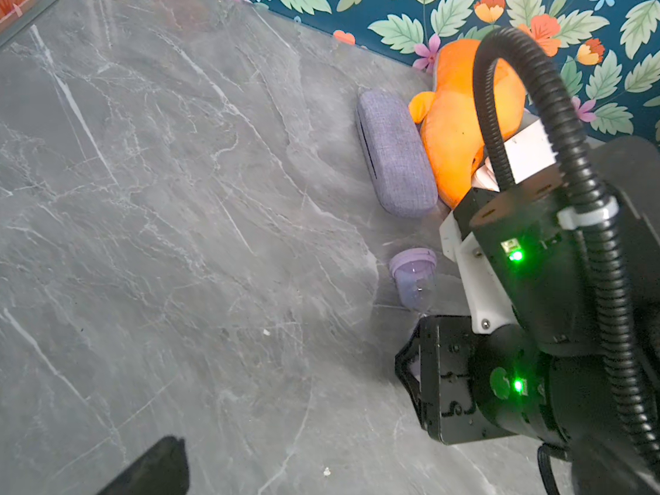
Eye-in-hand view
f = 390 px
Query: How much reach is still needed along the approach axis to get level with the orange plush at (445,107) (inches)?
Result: Roughly 15.0 inches.
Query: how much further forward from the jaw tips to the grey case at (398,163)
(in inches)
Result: Roughly 12.5 inches.
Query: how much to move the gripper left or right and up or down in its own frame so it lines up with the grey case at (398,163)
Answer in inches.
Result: Shift 0.5 inches to the right and 1.3 inches down.
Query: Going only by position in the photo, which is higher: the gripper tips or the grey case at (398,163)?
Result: In the photo, the grey case at (398,163) appears higher than the gripper tips.
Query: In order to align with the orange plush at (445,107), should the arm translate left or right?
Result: That's right.
